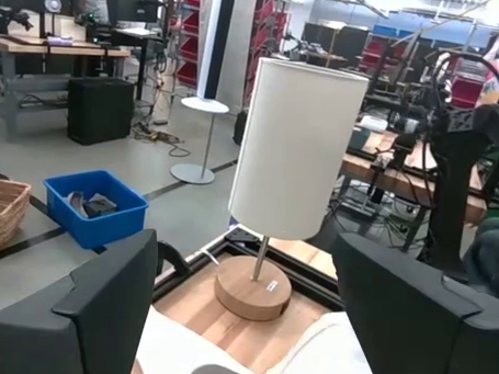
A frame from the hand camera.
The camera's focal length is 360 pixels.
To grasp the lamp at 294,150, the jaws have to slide right.
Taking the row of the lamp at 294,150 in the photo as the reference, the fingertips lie below it.
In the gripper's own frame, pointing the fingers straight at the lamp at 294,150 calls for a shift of 0.094 meters to the right and 0.063 meters down.
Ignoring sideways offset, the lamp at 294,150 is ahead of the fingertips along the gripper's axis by 0.370 meters.
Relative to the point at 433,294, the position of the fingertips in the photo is higher.
